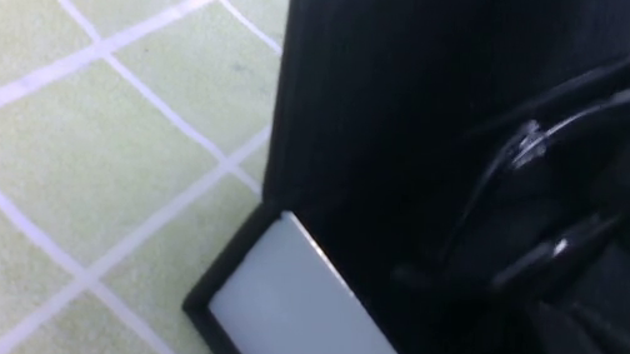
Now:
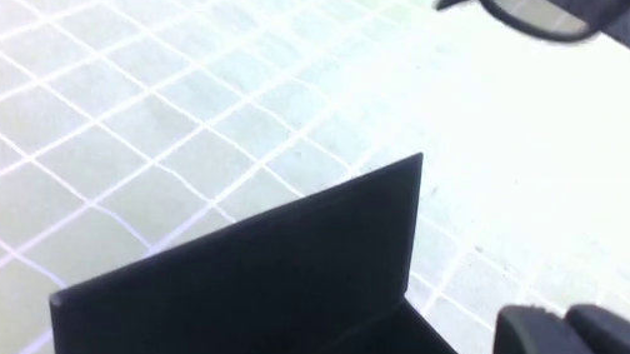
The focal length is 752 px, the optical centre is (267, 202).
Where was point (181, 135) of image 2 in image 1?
out of view
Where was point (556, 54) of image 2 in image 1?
out of view
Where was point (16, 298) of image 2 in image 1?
out of view
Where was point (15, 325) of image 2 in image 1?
out of view
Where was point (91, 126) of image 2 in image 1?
out of view
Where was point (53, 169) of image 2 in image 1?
out of view
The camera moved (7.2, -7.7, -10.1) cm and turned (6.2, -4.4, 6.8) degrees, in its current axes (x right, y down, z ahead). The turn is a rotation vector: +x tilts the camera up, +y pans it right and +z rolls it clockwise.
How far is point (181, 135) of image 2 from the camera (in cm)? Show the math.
Match in image 1: out of view, so can't triangulate
Depth by eye ~ 41.1 cm
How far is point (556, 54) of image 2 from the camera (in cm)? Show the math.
Match in image 1: out of view, so can't triangulate
Depth by eye ~ 64.5 cm
